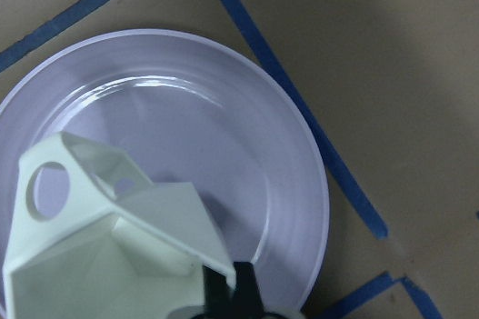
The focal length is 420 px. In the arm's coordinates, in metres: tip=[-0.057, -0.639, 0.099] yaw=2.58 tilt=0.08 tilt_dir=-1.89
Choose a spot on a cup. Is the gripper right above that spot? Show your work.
Cup: at (106, 249)
Where the gripper would land: (223, 224)
Gap right in the picture ≈ -0.058 m
Gap up in the picture ≈ 0.002 m
Picture right, in the arm's axes = (cos(yaw), sin(yaw)) = (cos(2.58), sin(2.58)) = (-0.846, 0.533)
Picture up, in the arm's axes = (-sin(yaw), cos(yaw)) = (-0.533, -0.846)
Move = gap right × picture right + gap up × picture up = -0.058 × (-0.846, 0.533) + 0.002 × (-0.533, -0.846) = (0.048, -0.033) m
Target = tip + move = (-0.057, -0.639) + (0.048, -0.033) = (-0.009, -0.672) m
Length of the move = √(0.048² + (-0.033)²) = 0.058 m
Lined up (within 0.02 m)? 0.058 ≥ 0.02, so no
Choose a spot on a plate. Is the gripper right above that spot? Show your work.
Plate: at (207, 122)
Where the gripper would land: (223, 224)
Gap right in the picture ≈ -0.009 m
Gap up in the picture ≈ 0.062 m
Picture right, in the arm's axes = (cos(yaw), sin(yaw)) = (cos(2.58), sin(2.58)) = (-0.846, 0.533)
Picture up, in the arm's axes = (-sin(yaw), cos(yaw)) = (-0.533, -0.846)
Move = gap right × picture right + gap up × picture up = -0.009 × (-0.846, 0.533) + 0.062 × (-0.533, -0.846) = (-0.025, -0.057) m
Target = tip + move = (-0.057, -0.639) + (-0.025, -0.057) = (-0.082, -0.696) m
Length of the move = √((-0.025)² + (-0.057)²) = 0.062 m
Lined up (within 0.02 m)? 0.062 ≥ 0.02, so no
